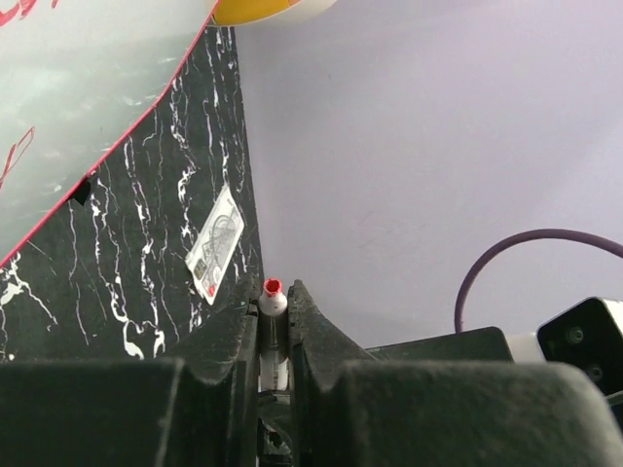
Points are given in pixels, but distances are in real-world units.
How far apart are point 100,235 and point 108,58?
8.87 inches

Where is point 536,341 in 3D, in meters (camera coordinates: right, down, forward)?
(0.113, 0.055, 0.219)

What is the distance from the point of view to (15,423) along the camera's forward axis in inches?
1.12

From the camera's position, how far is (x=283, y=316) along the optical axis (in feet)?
0.37

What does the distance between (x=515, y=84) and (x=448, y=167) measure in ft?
0.51

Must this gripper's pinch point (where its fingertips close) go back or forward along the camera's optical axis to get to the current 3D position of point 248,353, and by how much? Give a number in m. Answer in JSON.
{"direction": "back", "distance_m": 0.067}

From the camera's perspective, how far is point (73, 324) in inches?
13.06

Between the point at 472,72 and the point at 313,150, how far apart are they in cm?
28.0

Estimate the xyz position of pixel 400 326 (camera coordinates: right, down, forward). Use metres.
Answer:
(0.155, 0.164, 0.752)

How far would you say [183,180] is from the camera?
52.2 cm

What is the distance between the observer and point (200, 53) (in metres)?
0.59

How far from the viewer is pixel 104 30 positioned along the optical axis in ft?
0.53

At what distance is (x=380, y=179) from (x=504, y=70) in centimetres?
24.9

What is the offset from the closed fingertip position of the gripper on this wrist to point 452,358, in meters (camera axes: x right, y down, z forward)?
(0.079, 0.039, 0.052)

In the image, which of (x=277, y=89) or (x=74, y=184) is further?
(x=277, y=89)

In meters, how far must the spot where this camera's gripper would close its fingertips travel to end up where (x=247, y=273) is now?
0.56

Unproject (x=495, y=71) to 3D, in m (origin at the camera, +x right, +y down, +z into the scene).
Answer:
(0.285, -0.252, 0.674)

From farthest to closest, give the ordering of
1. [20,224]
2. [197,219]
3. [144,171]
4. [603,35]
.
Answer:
1. [603,35]
2. [197,219]
3. [144,171]
4. [20,224]

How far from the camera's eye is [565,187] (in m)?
0.67

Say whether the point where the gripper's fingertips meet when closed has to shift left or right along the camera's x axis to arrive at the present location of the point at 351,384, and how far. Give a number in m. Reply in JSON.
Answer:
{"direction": "right", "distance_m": 0.017}

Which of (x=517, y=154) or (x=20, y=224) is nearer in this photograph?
(x=20, y=224)

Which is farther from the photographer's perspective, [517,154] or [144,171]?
[517,154]

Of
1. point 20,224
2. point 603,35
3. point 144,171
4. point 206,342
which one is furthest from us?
point 603,35

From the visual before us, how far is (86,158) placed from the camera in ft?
0.90

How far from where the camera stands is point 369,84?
0.72 m

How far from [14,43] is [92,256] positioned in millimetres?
286

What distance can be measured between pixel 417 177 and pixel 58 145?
59.9 centimetres
